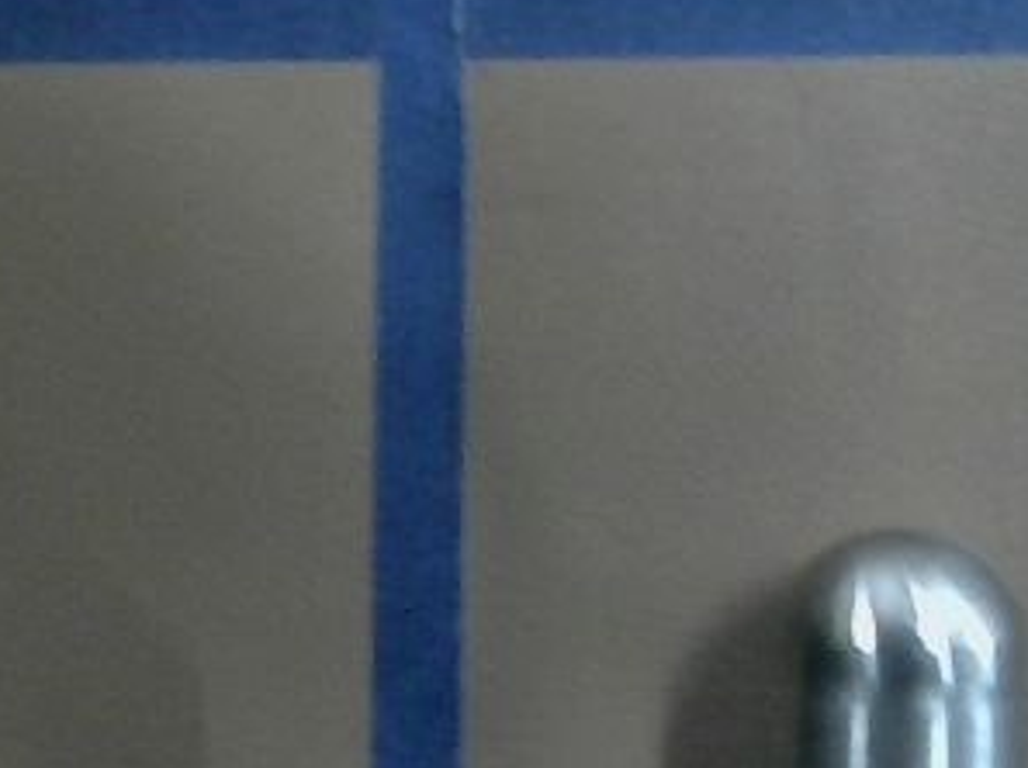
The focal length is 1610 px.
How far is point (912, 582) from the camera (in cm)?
15.4
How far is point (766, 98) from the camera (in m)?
0.170
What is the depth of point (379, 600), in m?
0.171
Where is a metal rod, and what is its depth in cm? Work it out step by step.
Location: (912, 762)
Edges: (805, 749), (1016, 753)
Size in pixels = sqrt((1016 - 805)**2 + (753 - 749)**2) = 211 px
Real size ~ 2.0 cm
Distance from the camera = focal length * real size / size in pixels = 1610 * 2.0 / 211 = 15.3 cm
